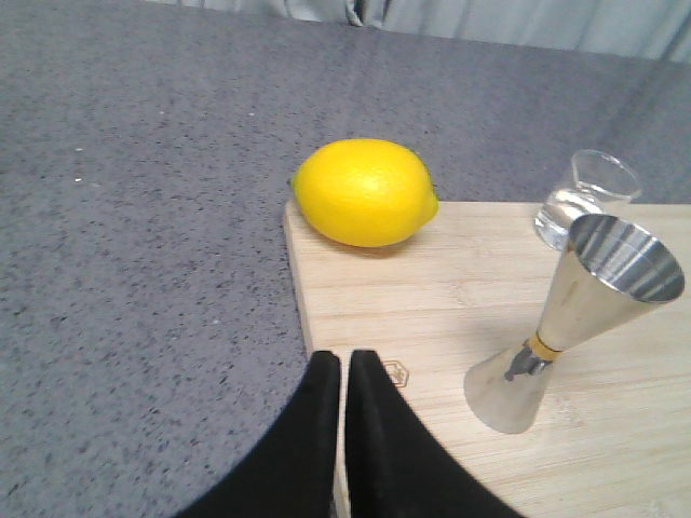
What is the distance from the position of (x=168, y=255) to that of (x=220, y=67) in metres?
0.24

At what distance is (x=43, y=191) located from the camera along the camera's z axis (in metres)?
0.34

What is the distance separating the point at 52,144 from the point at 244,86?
172 millimetres

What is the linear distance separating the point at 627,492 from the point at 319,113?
0.36 metres

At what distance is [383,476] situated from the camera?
0.07m

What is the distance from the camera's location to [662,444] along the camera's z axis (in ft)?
0.97

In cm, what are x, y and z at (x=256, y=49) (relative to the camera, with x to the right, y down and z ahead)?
(-9.0, -18.9, 53.8)

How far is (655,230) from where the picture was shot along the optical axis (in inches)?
17.15

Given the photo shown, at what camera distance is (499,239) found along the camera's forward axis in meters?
0.38

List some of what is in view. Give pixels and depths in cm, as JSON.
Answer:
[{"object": "jigger", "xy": [560, 324], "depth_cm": 22.4}]

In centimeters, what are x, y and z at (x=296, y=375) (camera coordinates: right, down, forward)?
(-2.7, 7.5, 28.9)

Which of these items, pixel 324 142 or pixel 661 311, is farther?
pixel 324 142

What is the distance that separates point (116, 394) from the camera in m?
0.26

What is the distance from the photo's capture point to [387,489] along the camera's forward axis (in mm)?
67

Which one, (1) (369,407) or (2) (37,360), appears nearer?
(1) (369,407)

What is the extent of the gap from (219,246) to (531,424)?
21.0 cm

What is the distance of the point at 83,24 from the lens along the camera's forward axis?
494 millimetres

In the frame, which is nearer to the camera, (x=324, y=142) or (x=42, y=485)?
(x=42, y=485)
